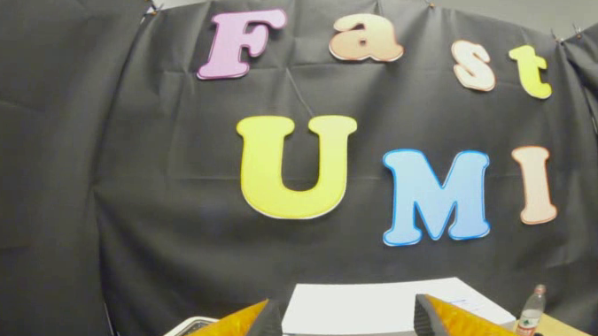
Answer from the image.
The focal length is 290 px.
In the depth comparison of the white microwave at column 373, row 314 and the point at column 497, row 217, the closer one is the white microwave at column 373, row 314.
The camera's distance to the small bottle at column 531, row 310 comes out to 46.7 centimeters.
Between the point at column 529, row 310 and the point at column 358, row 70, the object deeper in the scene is the point at column 358, row 70.
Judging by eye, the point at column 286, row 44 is 92.4 centimeters from the camera.
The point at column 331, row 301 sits 54.4 centimeters from the camera.
